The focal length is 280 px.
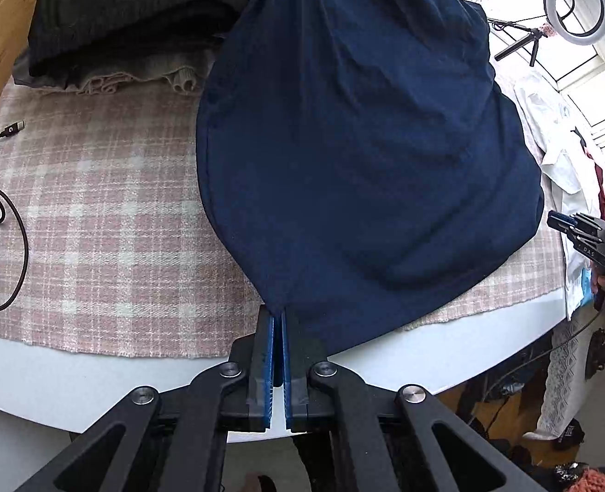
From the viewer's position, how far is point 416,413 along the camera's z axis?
65 millimetres

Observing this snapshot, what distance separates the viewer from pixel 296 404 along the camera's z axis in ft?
0.24

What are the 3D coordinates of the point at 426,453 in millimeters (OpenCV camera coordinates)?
(31, 50, 50)

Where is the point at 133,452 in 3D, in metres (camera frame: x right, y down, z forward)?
(-0.038, 0.050, 0.045)

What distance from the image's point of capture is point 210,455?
0.162 ft

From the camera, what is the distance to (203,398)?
6.8cm

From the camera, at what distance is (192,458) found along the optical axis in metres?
0.05

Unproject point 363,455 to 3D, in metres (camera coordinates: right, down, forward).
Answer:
(0.015, 0.047, 0.050)

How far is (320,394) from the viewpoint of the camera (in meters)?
0.08

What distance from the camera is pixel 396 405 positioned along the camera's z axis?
0.242 ft

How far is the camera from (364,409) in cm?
6.7

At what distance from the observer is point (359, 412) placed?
0.07m
